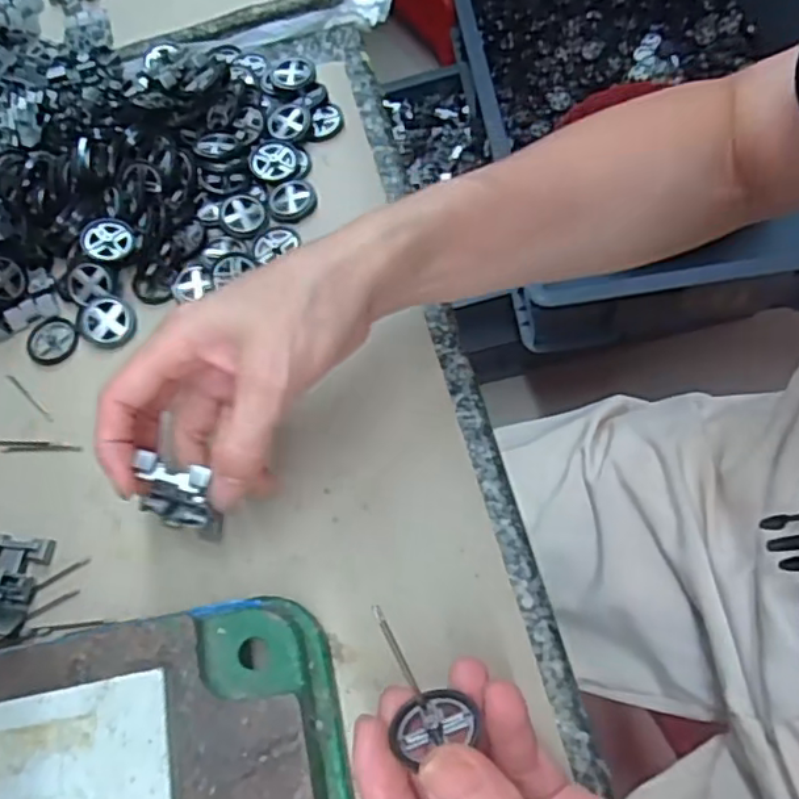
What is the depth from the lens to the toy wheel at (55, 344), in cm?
39.8
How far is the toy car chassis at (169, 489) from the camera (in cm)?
29.9
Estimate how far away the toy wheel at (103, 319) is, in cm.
39.3
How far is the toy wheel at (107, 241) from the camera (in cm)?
39.5
